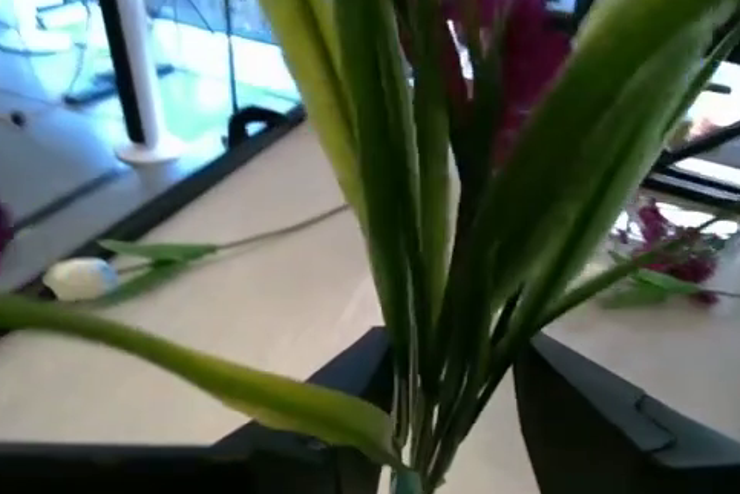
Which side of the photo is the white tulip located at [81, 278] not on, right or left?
right
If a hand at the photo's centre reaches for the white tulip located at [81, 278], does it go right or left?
left
